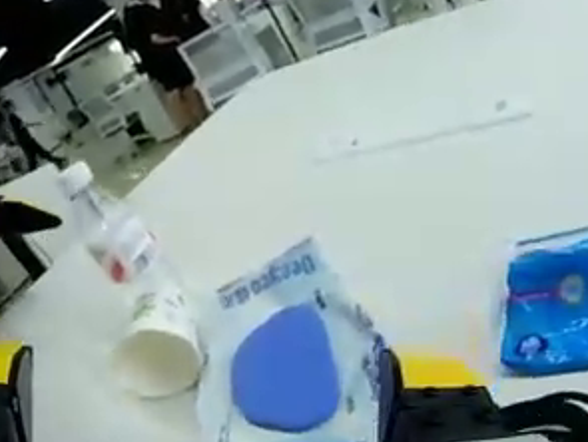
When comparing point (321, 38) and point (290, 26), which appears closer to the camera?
point (321, 38)

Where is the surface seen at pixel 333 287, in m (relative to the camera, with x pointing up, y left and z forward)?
(-0.052, -0.032, 0.328)

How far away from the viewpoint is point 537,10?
2.060 ft

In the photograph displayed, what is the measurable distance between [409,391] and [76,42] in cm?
565.6

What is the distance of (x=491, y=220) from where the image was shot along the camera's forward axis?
32.0cm

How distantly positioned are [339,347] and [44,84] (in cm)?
540.8

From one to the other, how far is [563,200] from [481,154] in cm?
11.9

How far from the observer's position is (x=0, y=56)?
156.09 inches

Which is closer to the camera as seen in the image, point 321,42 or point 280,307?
point 280,307

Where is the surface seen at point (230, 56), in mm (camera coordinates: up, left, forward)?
(1175, 431, 2831)

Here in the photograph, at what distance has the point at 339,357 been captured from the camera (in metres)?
0.274

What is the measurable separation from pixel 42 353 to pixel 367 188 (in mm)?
428

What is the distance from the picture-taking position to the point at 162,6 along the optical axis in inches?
122.30

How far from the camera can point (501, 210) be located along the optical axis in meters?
0.322

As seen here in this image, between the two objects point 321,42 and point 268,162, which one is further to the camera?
point 321,42

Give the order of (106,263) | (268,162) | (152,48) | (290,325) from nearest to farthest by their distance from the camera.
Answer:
1. (290,325)
2. (106,263)
3. (268,162)
4. (152,48)

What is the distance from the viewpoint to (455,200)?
1.193 feet

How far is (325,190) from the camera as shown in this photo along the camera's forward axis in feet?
1.586

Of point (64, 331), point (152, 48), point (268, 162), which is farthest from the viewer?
point (152, 48)

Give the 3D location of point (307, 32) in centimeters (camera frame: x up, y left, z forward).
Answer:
(130.2, -13.8, 275.0)

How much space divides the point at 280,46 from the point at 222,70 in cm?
101.0

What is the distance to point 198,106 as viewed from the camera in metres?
3.546

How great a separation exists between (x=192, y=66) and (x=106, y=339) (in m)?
2.785
